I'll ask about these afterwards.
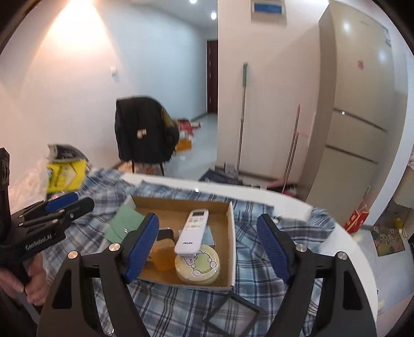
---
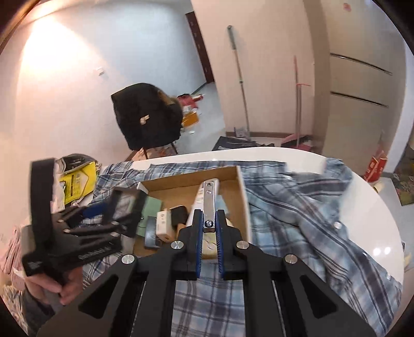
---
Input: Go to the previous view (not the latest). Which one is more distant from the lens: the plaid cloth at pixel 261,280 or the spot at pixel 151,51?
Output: spot at pixel 151,51
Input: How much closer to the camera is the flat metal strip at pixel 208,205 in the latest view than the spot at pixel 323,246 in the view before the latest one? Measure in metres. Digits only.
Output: 0.126
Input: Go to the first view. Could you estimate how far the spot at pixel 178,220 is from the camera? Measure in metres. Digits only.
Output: 0.337
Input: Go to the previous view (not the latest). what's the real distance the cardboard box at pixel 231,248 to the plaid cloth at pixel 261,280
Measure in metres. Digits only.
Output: 0.083
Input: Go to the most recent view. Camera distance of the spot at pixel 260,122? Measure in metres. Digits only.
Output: 1.472
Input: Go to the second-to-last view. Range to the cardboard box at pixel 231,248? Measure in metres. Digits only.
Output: 0.257
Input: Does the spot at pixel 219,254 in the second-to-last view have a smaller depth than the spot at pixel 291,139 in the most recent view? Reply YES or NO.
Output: YES
